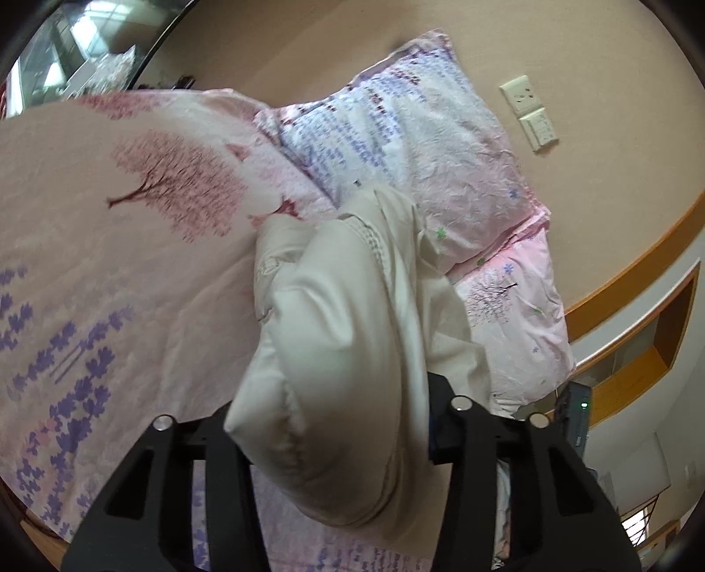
Q: What depth does the camera see the pillow at (419,144) at?
A: 40.5 centimetres
Q: How much more depth does the spot at (224,347) have than the spot at (339,403)?
A: 8.2 centimetres
Q: What's the depth to the spot at (290,484)?
A: 6.7 centimetres
Q: am i right that the spot at (512,171) is further from camera than the spot at (578,327)
Reply YES or NO.
A: NO
Q: Depth of the spot at (341,83) from the viewer?
A: 45.0 centimetres
Q: How far is the spot at (531,287) from me, looking through this camera?
A: 52.2 centimetres
Q: If you measured straight from the spot at (290,484) to the pillow at (419,144) with a ruler, what would you get?
A: 47.5 centimetres
